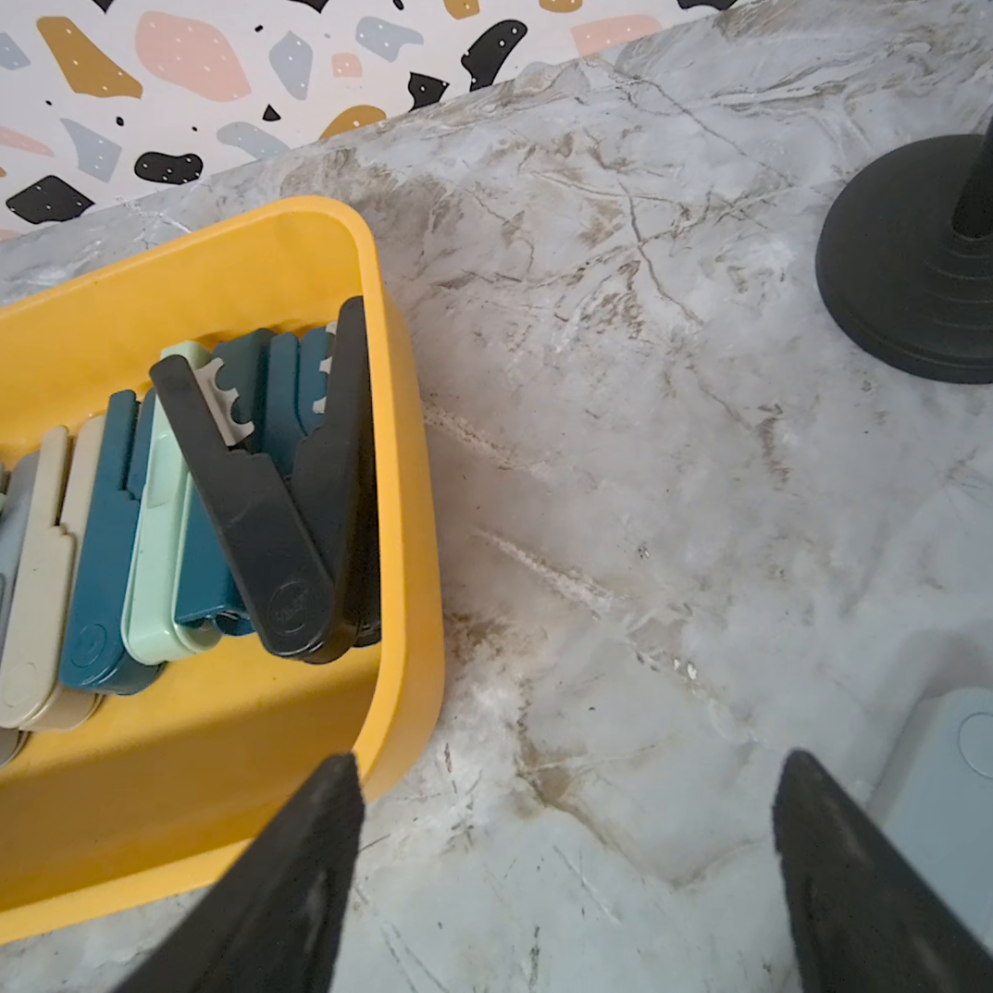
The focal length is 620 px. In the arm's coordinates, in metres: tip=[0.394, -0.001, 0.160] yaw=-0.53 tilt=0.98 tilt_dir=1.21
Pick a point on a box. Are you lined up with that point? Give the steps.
Box: pixel (80, 842)
Going straight down, the gripper lands at: (673, 795)
Gap right in the picture ≈ -0.247 m
Gap up in the picture ≈ -0.020 m
Picture right, in the arm's axes = (cos(yaw), sin(yaw)) = (cos(-0.53), sin(-0.53)) = (0.863, -0.506)
Picture up, in the arm's axes = (-sin(yaw), cos(yaw)) = (0.506, 0.863)
Move = gap right · picture right + gap up · picture up = -0.247 · (0.863, -0.506) + (-0.020) · (0.506, 0.863) = (-0.223, 0.108) m
Target = tip + move = (0.394, -0.001) + (-0.223, 0.108) = (0.171, 0.107) m
Length of the move = √((-0.223)² + 0.108²) = 0.248 m
Lined up (within 0.02 m)? 0.248 ≥ 0.02, so no
